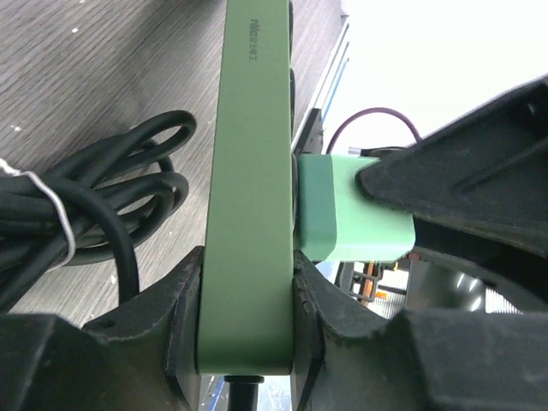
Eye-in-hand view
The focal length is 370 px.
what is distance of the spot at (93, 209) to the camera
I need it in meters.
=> 0.116 m
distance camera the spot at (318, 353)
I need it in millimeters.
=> 71 mm
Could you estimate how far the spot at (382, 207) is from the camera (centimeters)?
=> 14.7 cm
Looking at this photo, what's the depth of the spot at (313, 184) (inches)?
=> 5.8 in
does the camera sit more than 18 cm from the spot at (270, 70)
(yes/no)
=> No
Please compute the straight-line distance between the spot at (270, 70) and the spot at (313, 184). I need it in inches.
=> 1.9 in
